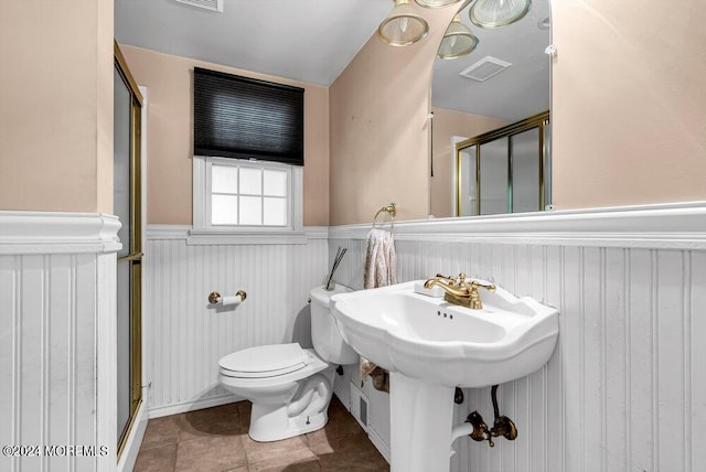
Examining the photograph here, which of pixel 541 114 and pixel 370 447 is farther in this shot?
pixel 370 447

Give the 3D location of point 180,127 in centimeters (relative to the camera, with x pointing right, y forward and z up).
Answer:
(-109, 210, 68)

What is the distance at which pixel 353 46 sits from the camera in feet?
6.55

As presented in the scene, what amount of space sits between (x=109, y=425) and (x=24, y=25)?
1118 millimetres

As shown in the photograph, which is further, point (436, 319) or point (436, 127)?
point (436, 127)

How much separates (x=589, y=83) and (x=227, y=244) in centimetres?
200

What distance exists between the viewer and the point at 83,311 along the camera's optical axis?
35.3 inches

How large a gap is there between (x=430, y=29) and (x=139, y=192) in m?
1.72

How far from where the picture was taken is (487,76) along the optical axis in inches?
45.4

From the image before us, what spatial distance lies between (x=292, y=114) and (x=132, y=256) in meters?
1.39

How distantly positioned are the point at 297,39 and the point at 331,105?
0.60 m

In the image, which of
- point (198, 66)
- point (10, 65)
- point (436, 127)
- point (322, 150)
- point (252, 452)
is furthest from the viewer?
point (322, 150)

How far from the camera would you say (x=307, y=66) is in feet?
7.27

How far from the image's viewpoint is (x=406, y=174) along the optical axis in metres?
1.59

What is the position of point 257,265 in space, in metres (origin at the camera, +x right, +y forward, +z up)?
(-0.65, 2.27, -0.20)

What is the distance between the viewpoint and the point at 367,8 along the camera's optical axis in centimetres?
165

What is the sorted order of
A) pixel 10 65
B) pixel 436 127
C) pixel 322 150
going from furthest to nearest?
pixel 322 150 > pixel 436 127 > pixel 10 65

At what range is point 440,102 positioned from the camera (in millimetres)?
1364

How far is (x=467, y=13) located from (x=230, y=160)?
1629mm

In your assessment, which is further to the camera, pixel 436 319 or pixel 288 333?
pixel 288 333

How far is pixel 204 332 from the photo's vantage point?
2.12 metres

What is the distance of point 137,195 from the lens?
1837 millimetres

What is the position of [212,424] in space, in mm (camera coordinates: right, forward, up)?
(-822, 1948, -1100)
